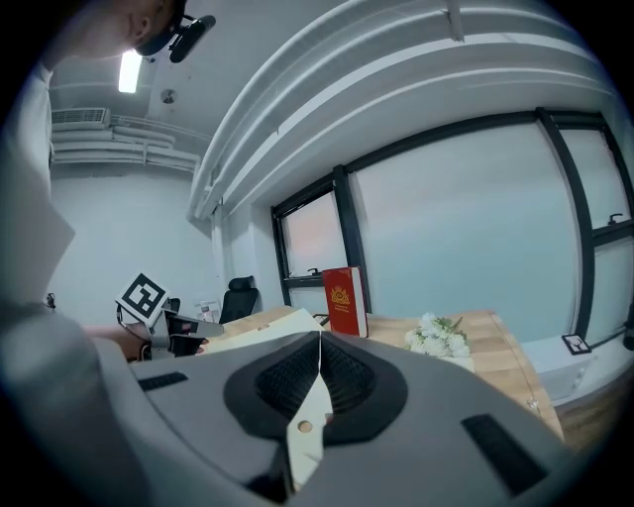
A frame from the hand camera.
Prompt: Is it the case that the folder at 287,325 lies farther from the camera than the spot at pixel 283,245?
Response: No

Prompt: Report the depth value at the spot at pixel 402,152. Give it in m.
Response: I'd say 0.852 m.

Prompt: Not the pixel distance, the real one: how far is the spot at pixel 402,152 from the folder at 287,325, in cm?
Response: Best guess: 124.8 cm.

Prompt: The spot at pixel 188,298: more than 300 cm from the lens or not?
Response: No

